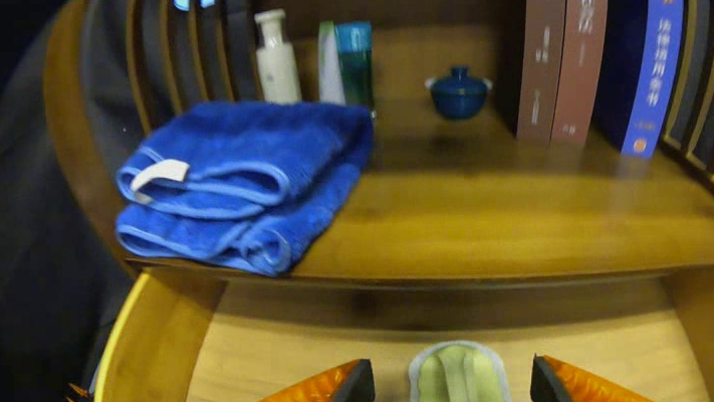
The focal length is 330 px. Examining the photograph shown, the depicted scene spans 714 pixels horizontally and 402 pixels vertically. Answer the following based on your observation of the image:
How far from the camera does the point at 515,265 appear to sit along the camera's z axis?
157 mm

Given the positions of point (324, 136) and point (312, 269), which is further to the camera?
point (324, 136)

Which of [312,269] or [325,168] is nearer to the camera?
[312,269]

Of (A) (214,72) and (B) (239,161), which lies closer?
(B) (239,161)

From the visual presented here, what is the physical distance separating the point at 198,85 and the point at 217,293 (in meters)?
0.256

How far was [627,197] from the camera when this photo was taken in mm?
186

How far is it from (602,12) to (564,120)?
13.2cm

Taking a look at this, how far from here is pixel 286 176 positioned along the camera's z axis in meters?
0.181

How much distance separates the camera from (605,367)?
0.170m

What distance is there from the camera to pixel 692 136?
0.185 meters

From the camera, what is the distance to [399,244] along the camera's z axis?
0.190m

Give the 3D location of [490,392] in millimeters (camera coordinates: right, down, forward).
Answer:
(80, 147, 171)

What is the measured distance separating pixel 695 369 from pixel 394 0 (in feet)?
1.876

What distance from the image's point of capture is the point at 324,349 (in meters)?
0.254

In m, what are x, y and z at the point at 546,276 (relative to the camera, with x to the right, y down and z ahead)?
(0.097, 0.045, 0.145)

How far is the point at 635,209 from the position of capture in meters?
0.172

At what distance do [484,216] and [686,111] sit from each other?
0.271m

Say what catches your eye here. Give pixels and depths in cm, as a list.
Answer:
- tube [352,63]: 31.9 cm
- table [507,222]: 18.9 cm
- open drawer [257,343]: 27.0 cm
- small blue lidded pot [457,93]: 31.1 cm
- folded blue towel [237,182]: 19.5 cm
- white bottle [277,58]: 32.7 cm
